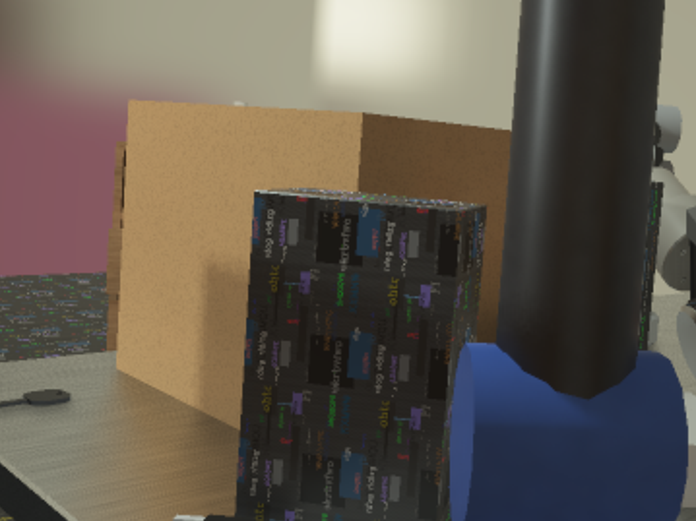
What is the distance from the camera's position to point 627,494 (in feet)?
0.922

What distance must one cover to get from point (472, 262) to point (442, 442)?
9.4 centimetres

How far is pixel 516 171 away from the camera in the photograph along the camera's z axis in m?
0.298

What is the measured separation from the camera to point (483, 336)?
61.4cm

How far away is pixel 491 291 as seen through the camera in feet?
2.008

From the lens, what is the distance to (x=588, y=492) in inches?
11.07

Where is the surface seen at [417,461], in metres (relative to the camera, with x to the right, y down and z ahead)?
(0.035, 0.101, 0.449)

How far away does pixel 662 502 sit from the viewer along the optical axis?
28.2 centimetres

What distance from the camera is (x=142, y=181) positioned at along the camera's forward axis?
745 mm

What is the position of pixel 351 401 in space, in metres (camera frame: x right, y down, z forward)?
(0.003, 0.071, 0.458)

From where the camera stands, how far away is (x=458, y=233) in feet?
1.412

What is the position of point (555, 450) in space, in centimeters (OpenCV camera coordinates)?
(6.6, 6.1, 27.9)

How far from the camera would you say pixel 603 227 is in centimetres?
28.2

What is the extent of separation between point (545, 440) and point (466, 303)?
7.35 inches
